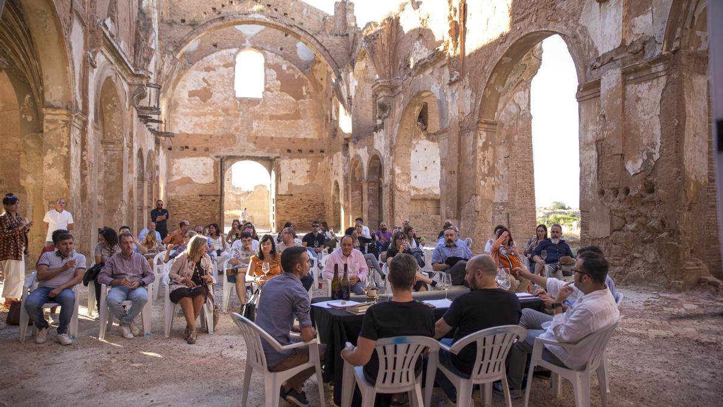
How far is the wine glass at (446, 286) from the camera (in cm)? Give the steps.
Edges: (444, 272), (447, 298)
Physical span ~ 22.4 cm
Span in the image = sqrt((447 - 444)**2 + (298 - 272)**2) = 26 px
Focal length ~ 500 px
Depth = focal length * physical span / span in the image = 500 * 22.4 / 26 = 430.8 cm
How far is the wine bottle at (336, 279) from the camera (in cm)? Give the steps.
Edges: (336, 263), (336, 299)
Physical span ~ 32.8 cm
Span in the image = 299 - 263 = 36 px
Depth = focal length * physical span / span in the image = 500 * 32.8 / 36 = 455.6 cm
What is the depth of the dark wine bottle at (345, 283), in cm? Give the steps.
Edges: (344, 263), (346, 300)
Physical span ~ 30.8 cm
Span in the image = sqrt((346 - 344)**2 + (300 - 263)**2) = 37 px
Depth = focal length * physical span / span in the image = 500 * 30.8 / 37 = 416.2 cm
